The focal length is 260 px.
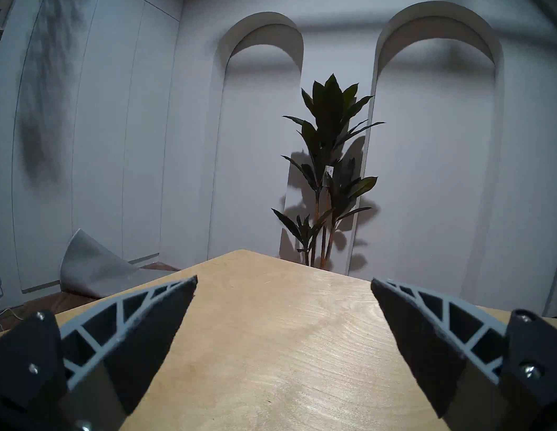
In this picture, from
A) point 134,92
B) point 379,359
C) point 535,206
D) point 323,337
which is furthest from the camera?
point 134,92

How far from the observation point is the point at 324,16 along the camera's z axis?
1601 mm

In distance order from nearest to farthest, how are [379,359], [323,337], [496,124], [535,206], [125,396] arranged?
[125,396]
[379,359]
[323,337]
[535,206]
[496,124]

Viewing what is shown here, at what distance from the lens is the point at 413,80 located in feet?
5.222

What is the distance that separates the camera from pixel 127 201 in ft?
6.684

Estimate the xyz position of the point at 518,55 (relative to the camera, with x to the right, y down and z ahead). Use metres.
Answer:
(1.440, -0.964, 1.138)

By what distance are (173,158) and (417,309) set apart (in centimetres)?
246.6

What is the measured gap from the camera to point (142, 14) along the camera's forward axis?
1737 mm

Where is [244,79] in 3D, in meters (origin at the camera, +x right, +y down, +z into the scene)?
(-0.299, -1.169, 2.117)

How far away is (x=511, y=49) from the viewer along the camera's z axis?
3.775 ft

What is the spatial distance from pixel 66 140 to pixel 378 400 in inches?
81.63

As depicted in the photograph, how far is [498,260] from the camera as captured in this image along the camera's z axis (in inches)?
52.54

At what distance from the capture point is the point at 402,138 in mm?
1666

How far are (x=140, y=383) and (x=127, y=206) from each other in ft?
7.619

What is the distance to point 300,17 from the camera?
167.2cm

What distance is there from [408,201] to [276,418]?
1756 millimetres

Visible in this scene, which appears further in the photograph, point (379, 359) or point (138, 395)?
point (379, 359)

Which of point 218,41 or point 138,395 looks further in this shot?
point 218,41

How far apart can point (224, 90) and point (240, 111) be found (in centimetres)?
27.1

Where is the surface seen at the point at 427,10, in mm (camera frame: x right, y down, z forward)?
(987, -1369, 1392)

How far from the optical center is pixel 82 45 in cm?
140.8

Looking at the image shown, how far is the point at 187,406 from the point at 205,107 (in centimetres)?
221.3

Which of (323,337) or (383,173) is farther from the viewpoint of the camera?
(383,173)
